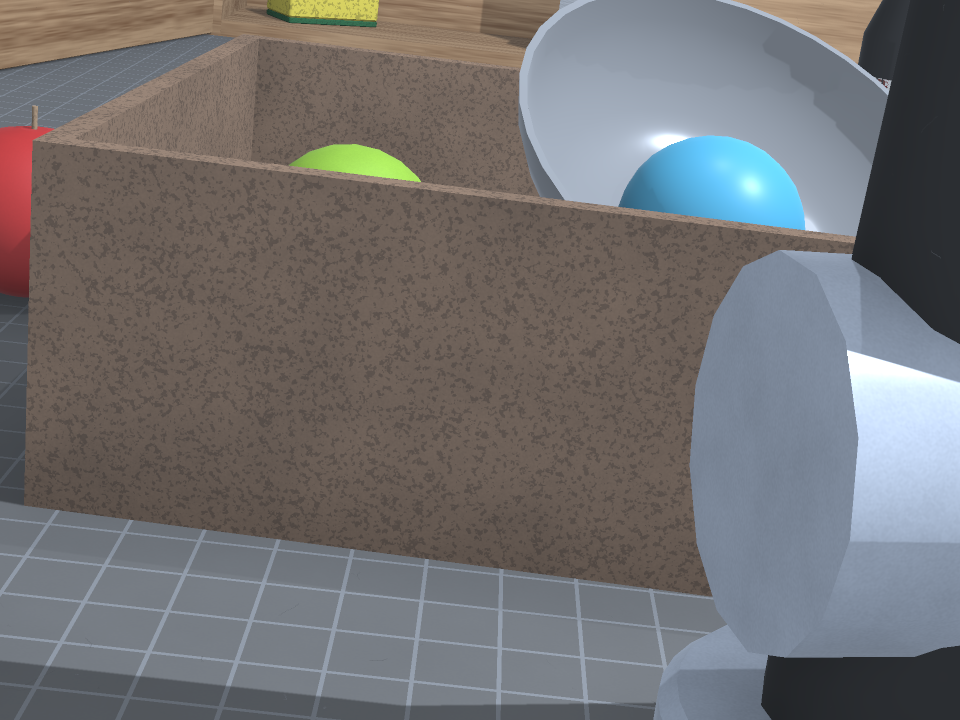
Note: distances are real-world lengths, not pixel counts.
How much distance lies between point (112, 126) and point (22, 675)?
0.193 metres

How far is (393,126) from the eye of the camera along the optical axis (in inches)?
29.67

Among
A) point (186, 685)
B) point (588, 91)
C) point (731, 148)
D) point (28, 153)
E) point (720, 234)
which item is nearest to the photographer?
point (186, 685)

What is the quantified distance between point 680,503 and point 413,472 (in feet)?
0.278

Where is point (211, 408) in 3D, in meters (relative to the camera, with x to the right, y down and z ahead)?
(-0.085, 0.015, 0.492)

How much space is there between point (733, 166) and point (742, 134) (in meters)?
0.117

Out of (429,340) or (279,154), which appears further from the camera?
(279,154)

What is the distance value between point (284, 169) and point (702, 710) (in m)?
0.208

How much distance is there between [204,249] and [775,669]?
0.218 m

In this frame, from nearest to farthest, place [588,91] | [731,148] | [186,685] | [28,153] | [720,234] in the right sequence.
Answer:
1. [186,685]
2. [720,234]
3. [731,148]
4. [588,91]
5. [28,153]

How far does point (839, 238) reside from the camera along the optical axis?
1.530ft

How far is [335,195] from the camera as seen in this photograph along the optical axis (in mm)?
468

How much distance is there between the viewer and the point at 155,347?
487 mm

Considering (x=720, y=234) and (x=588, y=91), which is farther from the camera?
(x=588, y=91)

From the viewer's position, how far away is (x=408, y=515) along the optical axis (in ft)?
1.636

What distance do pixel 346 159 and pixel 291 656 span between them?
11.86 inches

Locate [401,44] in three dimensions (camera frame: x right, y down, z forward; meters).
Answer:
(-0.082, -0.330, 1.635)

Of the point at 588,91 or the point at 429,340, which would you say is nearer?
the point at 429,340

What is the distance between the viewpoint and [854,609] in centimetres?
30.7

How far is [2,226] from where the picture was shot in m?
0.673

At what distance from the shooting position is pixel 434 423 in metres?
0.489

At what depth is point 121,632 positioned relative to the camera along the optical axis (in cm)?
43.6

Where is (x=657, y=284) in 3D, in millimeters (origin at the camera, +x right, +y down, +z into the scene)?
(53, -23, 470)
